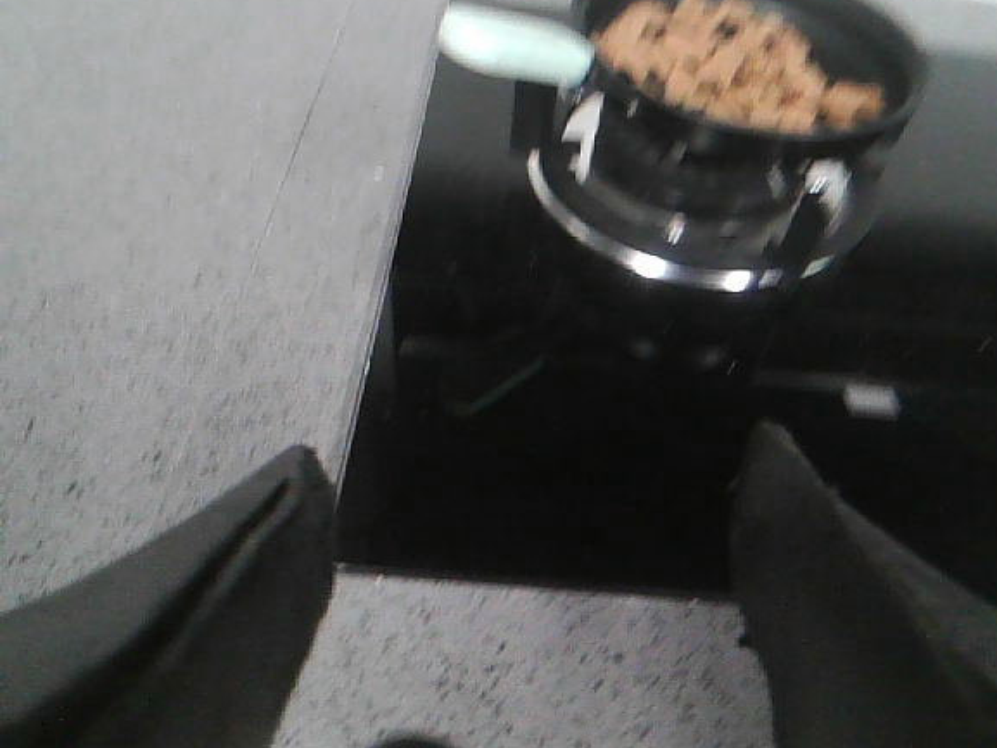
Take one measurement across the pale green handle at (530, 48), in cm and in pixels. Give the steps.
Physical size: about 6.0 cm
Edge pixels: (439, 30), (592, 61)
Size in pixels = sqrt((592 - 439)^2 + (61 - 30)^2) = 156 px
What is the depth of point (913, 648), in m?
0.08
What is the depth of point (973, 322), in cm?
39.8
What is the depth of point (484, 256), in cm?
39.1
